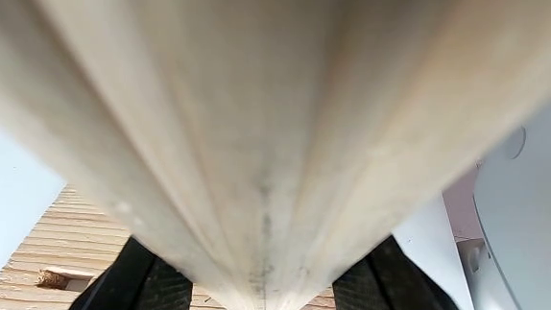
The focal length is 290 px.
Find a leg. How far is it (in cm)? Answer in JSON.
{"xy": [252, 88], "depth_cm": 3.5}
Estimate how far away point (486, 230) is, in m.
0.20
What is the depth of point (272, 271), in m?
0.07
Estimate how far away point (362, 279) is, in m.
0.07
